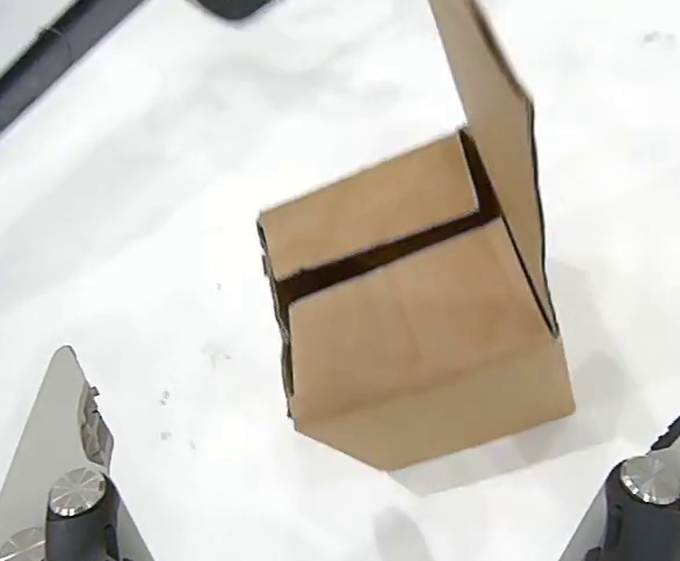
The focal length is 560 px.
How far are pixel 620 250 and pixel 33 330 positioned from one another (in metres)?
0.352

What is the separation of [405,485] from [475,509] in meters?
0.030

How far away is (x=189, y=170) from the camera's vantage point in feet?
1.230

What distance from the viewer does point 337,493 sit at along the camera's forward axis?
23.2cm

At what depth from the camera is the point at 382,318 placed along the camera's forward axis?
16.5 cm

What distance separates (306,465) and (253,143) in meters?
0.207

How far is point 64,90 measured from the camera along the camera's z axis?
501 mm

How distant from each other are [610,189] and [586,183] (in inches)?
0.44

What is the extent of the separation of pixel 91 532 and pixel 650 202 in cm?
23.2

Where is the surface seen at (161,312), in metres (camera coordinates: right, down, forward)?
(-0.107, 0.020, 0.328)

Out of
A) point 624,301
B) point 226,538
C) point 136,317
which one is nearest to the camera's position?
point 624,301

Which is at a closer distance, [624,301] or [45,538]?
[45,538]

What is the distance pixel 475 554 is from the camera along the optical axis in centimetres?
19.7

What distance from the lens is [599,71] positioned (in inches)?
10.55

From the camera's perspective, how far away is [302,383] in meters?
0.168

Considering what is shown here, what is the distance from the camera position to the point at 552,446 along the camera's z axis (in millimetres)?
202

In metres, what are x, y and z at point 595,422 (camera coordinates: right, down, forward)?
(0.092, 0.054, 0.199)

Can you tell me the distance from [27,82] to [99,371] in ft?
4.247

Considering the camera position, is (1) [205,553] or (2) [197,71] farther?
(2) [197,71]

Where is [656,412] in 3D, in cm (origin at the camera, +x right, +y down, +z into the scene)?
(11.2, 4.8, 19.1)

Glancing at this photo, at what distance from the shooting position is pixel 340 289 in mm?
175

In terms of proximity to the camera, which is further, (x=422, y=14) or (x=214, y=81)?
(x=214, y=81)

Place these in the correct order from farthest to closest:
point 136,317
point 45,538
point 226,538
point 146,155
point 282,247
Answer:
point 146,155, point 136,317, point 226,538, point 282,247, point 45,538
